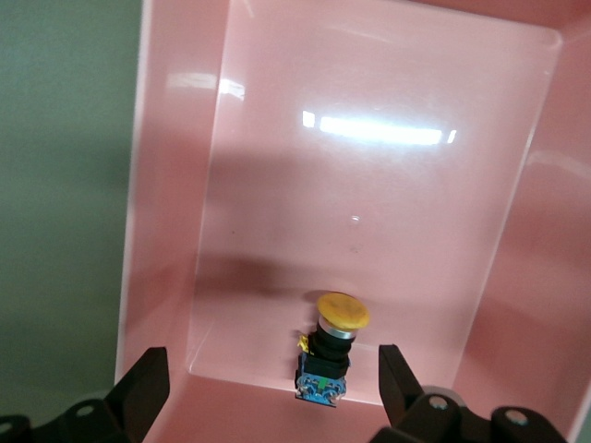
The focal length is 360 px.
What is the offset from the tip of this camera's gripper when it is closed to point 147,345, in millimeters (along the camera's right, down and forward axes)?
(-77, 12, 45)

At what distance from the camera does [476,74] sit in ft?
0.77

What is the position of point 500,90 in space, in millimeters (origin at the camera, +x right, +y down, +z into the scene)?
(136, -89, 238)

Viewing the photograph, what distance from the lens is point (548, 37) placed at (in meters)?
0.23

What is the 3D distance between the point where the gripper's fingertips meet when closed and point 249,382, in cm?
14.9

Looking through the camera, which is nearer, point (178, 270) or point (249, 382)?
point (178, 270)

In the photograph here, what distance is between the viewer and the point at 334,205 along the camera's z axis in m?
0.26

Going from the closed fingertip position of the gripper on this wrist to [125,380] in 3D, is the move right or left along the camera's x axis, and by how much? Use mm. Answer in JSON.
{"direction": "left", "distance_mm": 48}

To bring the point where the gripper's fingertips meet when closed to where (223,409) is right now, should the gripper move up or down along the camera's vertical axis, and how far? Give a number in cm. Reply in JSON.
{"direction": "down", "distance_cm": 8.0}

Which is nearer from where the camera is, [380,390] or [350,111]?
[380,390]

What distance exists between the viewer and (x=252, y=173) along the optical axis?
0.25m

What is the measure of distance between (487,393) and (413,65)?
0.23m

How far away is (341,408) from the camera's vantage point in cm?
28.6

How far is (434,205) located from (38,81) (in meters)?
0.29

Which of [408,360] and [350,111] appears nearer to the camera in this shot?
[350,111]

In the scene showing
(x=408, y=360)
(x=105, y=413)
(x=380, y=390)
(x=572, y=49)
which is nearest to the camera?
(x=105, y=413)

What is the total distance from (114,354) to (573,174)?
1.143 ft

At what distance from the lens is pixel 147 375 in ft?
0.42

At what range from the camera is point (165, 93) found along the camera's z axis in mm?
171

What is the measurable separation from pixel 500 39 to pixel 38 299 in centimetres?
38.3

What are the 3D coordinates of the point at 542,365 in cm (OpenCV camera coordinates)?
(14.5, 8.4, 20.9)

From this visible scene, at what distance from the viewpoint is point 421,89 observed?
23.9 centimetres

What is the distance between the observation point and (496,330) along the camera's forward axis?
25.1 centimetres

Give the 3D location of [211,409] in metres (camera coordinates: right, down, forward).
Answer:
(-0.064, 0.138, 0.263)

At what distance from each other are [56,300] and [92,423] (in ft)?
0.73

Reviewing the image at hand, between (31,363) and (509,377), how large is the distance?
1.183 feet

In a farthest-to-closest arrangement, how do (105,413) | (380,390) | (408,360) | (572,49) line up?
(408,360) → (572,49) → (380,390) → (105,413)
